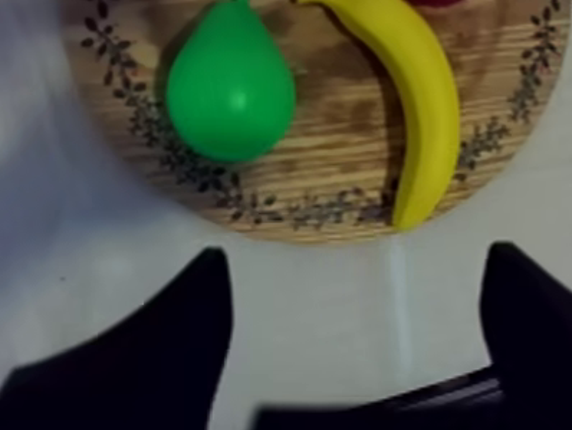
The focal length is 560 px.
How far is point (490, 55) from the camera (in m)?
0.359
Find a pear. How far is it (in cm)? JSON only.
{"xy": [230, 85], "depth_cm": 27.0}
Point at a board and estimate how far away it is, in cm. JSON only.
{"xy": [98, 107], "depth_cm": 29.8}
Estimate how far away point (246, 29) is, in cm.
28.2
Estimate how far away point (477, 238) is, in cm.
38.6
